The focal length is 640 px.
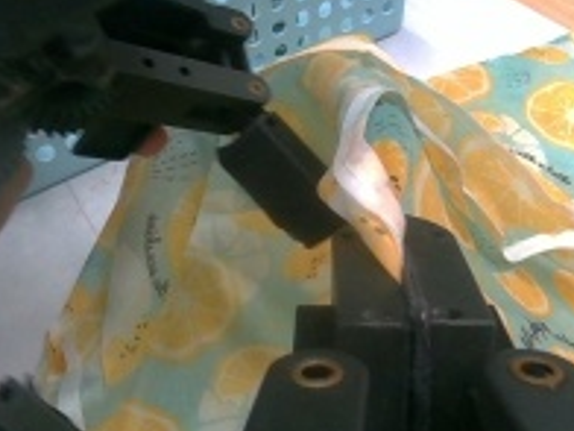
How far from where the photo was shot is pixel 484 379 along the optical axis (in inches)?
2.76

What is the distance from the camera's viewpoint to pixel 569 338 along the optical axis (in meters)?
0.23

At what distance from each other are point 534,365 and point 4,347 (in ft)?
0.82

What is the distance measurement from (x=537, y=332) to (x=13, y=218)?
248 mm

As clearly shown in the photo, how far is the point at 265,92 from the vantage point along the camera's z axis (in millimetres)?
183

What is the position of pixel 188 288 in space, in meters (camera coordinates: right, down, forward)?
(-0.037, 0.028, 0.248)

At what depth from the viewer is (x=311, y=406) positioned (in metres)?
0.07

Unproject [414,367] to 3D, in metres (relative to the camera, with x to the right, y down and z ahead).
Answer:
(0.016, 0.020, 0.080)

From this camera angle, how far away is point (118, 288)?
0.25 metres

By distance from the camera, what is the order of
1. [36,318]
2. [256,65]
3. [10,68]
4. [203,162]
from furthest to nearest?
[256,65] → [36,318] → [203,162] → [10,68]

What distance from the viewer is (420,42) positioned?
1.259 ft

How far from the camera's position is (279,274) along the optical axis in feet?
0.79

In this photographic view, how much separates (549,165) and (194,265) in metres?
0.18

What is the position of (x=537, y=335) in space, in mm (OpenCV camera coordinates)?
(96, 46, 236)

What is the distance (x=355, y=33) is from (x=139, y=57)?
0.23m

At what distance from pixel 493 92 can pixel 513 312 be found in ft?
0.47

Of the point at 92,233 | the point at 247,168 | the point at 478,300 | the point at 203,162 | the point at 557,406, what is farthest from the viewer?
the point at 92,233

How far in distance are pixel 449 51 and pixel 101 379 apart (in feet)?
0.87

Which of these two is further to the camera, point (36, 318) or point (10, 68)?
point (36, 318)

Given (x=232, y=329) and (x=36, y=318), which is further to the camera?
(x=36, y=318)

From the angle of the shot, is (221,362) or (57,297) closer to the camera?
(221,362)

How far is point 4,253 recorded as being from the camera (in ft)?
1.00

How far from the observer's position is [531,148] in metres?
0.31
